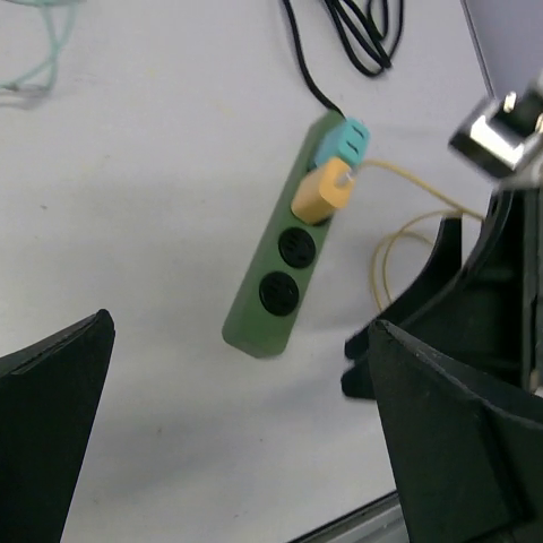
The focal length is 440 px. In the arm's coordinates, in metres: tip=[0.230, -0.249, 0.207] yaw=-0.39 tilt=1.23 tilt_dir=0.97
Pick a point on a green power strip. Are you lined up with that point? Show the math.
Green power strip: at (267, 302)
Spot straight below the gripper: (110, 365)
Error right in the image ~ 0.107 m
Error up in the image ~ 0.053 m
Image right, in the arm's axes = (cos(yaw), sin(yaw)) = (cos(-0.39), sin(-0.39)) = (0.925, -0.380)
Image up, in the arm's axes = (-sin(yaw), cos(yaw)) = (0.380, 0.925)
Move = error right * image right + error up * image up = 0.107 * (0.925, -0.380) + 0.053 * (0.380, 0.925) = (0.119, 0.008) m
New position = tip + move = (0.230, -0.249) + (0.119, 0.008) = (0.349, -0.241) m
Length of the move = sqrt(0.119**2 + 0.008**2) = 0.119 m
Lined up (within 0.02 m)? 0.119 >= 0.02, so no
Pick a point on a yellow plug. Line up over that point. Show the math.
Yellow plug: at (325, 189)
Spot straight below the gripper: (110, 365)
Error right in the image ~ 0.132 m
Error up in the image ~ 0.137 m
Image right, in the arm's axes = (cos(yaw), sin(yaw)) = (cos(-0.39), sin(-0.39)) = (0.925, -0.380)
Image up, in the arm's axes = (-sin(yaw), cos(yaw)) = (0.380, 0.925)
Move = error right * image right + error up * image up = 0.132 * (0.925, -0.380) + 0.137 * (0.380, 0.925) = (0.174, 0.077) m
New position = tip + move = (0.230, -0.249) + (0.174, 0.077) = (0.404, -0.172) m
Length of the move = sqrt(0.174**2 + 0.077**2) = 0.190 m
Lined up before moving (within 0.02 m)? 0.190 >= 0.02, so no
